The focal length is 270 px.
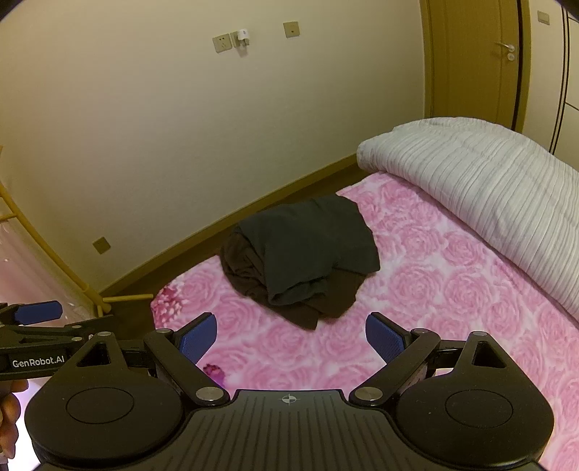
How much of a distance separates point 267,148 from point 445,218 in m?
0.971

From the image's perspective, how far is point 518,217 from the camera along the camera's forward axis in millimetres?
435

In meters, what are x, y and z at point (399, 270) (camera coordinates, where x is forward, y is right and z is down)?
(0.563, 0.233, 0.037)

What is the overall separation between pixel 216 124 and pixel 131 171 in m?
0.456

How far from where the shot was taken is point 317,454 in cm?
4.1

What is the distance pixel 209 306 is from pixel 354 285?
326 mm

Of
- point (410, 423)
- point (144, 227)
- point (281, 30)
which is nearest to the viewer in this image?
point (410, 423)

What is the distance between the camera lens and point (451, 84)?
1066 millimetres

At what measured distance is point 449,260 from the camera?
1.779 ft

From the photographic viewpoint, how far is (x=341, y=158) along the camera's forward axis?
4.959 ft

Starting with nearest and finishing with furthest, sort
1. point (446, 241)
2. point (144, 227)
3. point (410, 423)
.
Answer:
point (410, 423) → point (446, 241) → point (144, 227)

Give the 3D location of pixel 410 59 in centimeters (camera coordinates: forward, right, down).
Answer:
(118.4, 69.5, -116.1)

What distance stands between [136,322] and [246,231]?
100.5cm

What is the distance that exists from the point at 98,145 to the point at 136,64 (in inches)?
15.43

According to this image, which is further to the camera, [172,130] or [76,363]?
[172,130]

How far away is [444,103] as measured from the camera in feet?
3.919

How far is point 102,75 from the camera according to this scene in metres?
0.704

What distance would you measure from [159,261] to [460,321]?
1.456m

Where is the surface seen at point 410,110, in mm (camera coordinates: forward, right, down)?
(1448, 751, -926)

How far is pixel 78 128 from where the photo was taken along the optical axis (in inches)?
30.89

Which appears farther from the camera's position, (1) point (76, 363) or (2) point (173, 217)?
(2) point (173, 217)

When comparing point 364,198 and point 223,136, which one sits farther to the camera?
point 223,136

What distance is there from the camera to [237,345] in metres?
0.529
